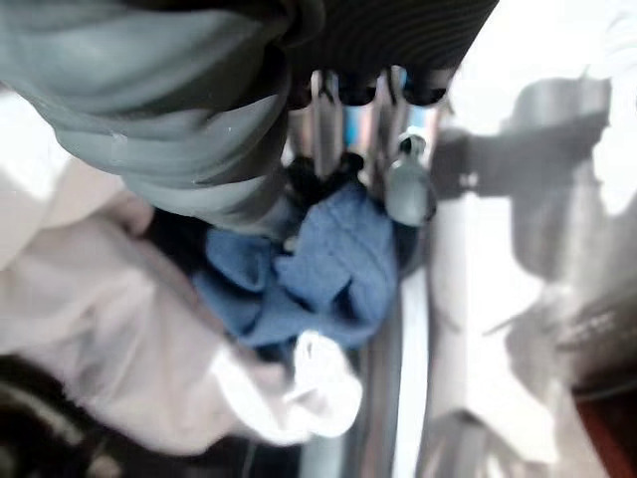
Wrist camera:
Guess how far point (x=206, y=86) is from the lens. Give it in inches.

1.9 inches.

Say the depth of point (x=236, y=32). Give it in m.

Approximately 0.044 metres.

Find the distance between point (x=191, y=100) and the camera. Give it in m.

About 0.050 metres from the camera.

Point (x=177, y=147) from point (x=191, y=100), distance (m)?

They're about 0.013 metres apart.

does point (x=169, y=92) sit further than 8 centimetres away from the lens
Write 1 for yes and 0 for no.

0

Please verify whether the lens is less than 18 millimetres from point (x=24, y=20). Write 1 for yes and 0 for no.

0

